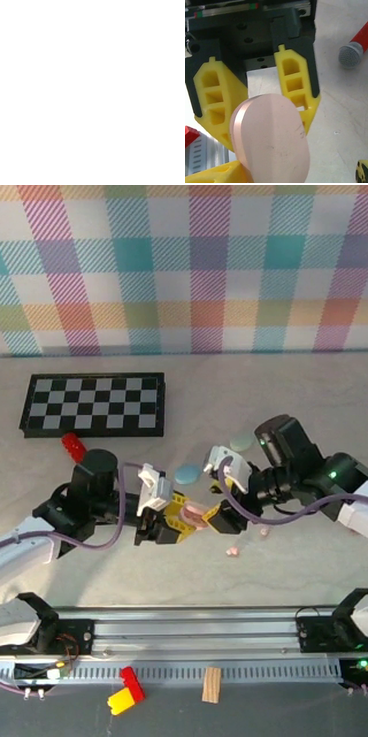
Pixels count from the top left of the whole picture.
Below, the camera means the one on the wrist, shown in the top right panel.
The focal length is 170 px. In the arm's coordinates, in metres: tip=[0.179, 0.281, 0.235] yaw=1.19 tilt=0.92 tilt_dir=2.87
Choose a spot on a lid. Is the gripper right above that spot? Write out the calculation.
Lid: pixel (273, 148)
Where the gripper would land: (301, 169)
Error right in the picture ≈ -0.012 m
Error up in the picture ≈ 0.008 m
Picture right, in the arm's axes = (cos(yaw), sin(yaw)) = (cos(1.19), sin(1.19)) = (0.372, 0.928)
Picture up, in the arm's axes = (-sin(yaw), cos(yaw)) = (-0.928, 0.372)
Move = error right · picture right + error up · picture up = -0.012 · (0.372, 0.928) + 0.008 · (-0.928, 0.372) = (-0.012, -0.008) m
New position = tip + move = (0.179, 0.281) + (-0.012, -0.008) = (0.167, 0.273) m
Length of the move = √((-0.012)² + (-0.008)²) = 0.014 m
Lined up (within 0.02 m)? 0.014 < 0.02, so yes
